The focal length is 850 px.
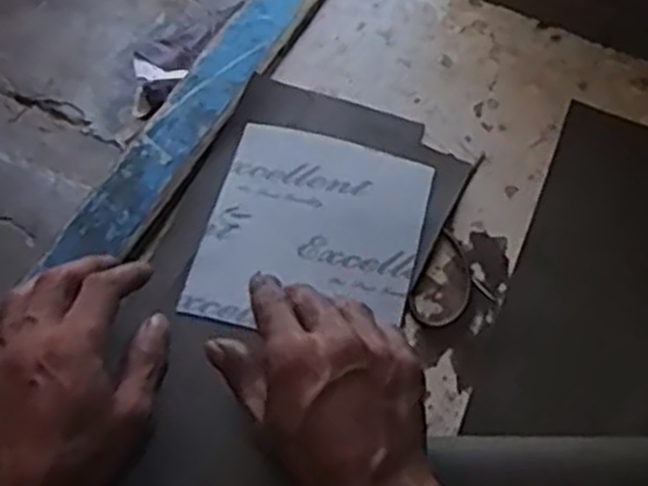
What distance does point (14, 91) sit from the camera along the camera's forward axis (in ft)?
5.367

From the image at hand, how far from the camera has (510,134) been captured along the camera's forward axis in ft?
2.060

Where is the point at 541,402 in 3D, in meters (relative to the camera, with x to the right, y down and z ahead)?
(0.136, 0.099, 0.528)

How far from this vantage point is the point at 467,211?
23.34 inches

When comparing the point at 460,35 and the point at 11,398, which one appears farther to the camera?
the point at 460,35

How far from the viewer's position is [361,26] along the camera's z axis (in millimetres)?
679

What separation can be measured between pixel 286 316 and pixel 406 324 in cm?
11.9

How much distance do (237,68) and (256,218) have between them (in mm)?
134

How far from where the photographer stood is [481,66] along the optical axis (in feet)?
2.168

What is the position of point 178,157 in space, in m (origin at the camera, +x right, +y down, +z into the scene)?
(-0.103, -0.061, 0.606)

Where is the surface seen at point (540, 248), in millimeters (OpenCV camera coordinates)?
(150, 3, 580)

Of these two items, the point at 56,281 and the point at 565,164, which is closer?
the point at 56,281

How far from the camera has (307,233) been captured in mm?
581

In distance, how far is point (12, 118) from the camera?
1.612m

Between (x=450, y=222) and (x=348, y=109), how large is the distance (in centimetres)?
12.1

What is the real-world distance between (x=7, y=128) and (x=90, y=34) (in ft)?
0.842

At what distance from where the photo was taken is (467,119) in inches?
24.98

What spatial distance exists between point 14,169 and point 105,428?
1079 mm

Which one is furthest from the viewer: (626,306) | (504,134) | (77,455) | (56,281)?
(504,134)

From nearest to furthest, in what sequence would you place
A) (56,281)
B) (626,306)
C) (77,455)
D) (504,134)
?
(77,455) → (56,281) → (626,306) → (504,134)

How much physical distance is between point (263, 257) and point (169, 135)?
0.118 metres

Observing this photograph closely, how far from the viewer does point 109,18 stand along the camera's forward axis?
5.658 ft

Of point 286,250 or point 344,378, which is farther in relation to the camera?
point 286,250
